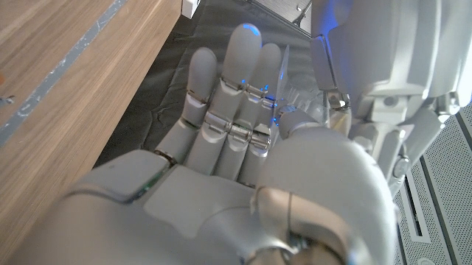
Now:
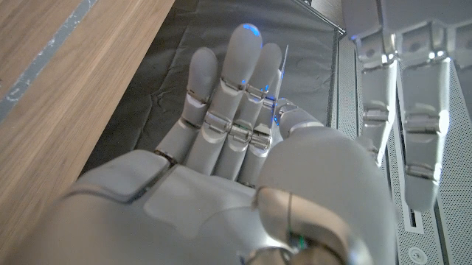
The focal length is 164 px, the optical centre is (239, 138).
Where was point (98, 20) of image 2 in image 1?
[105, 42]
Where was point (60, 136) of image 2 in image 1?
[63, 152]
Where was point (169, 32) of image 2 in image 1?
[169, 53]
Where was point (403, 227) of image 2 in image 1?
[409, 236]
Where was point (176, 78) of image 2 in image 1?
[176, 95]
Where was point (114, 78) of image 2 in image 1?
[117, 96]
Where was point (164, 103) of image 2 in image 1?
[165, 119]
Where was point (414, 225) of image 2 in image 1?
[420, 234]
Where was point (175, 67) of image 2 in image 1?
[174, 85]
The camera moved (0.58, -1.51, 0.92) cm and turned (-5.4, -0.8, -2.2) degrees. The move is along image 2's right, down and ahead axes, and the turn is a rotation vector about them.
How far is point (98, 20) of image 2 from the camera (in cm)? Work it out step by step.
Match in image 1: (105, 42)
Lens distortion: small, but non-square pixels can throw off triangulation
Depth by eye ≈ 30.5 cm
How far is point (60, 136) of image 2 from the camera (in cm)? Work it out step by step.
Match in image 1: (63, 152)
Lens distortion: small
Without the rotation = (63, 152) rotated by (5.4, 0.8, 2.2) degrees = (68, 130)
Shift in x = 68 − 60 = 8 px, too small to triangulate
Depth by eye ≈ 30.9 cm
